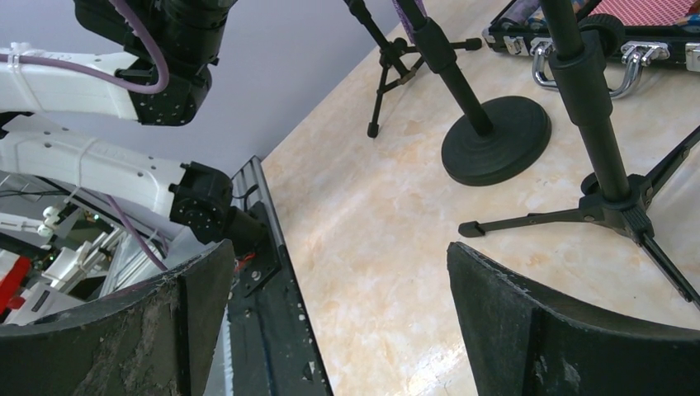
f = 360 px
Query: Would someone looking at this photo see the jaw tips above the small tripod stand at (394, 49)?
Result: no
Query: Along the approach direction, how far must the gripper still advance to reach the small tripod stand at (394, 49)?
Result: 422 millimetres
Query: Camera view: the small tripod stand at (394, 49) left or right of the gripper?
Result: right
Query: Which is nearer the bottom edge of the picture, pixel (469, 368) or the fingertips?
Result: pixel (469, 368)
